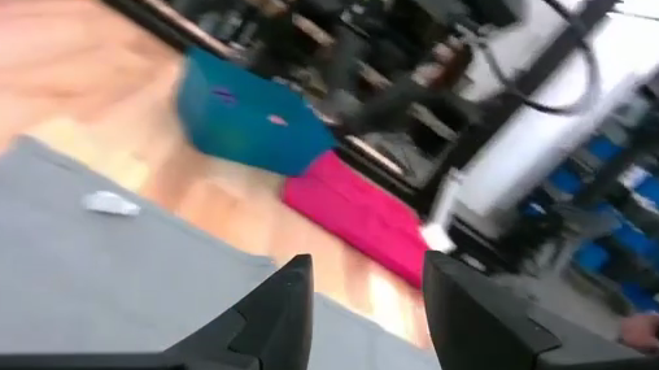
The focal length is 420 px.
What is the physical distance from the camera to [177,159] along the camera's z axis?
0.425m

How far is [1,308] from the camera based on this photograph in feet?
0.694

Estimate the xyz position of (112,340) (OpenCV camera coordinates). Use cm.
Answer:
(-12.4, 8.9, 23.5)

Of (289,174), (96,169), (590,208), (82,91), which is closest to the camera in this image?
(96,169)

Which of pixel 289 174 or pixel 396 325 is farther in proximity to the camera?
pixel 289 174

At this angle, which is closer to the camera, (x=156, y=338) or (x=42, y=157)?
(x=156, y=338)

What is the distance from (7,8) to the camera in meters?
0.440

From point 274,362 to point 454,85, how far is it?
35.6 centimetres

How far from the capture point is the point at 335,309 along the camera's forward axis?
39.2cm

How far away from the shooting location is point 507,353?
64mm

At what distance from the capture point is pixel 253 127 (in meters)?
0.470

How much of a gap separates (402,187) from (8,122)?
605 mm

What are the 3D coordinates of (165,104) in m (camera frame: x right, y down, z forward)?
(-0.193, -0.095, 0.496)

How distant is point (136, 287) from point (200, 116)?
224 millimetres

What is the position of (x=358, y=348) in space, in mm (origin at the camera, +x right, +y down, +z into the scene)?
(26, 145, 367)

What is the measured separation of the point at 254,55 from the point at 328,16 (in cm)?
40.3

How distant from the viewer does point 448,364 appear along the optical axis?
0.288ft

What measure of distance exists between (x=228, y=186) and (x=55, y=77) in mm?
193

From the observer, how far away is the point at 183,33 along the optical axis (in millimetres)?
689

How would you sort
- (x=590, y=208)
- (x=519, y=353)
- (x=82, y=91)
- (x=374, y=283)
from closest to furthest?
(x=519, y=353)
(x=82, y=91)
(x=374, y=283)
(x=590, y=208)

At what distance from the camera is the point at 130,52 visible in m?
0.544

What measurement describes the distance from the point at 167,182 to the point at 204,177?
0.166 ft

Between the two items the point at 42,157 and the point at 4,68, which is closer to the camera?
the point at 42,157
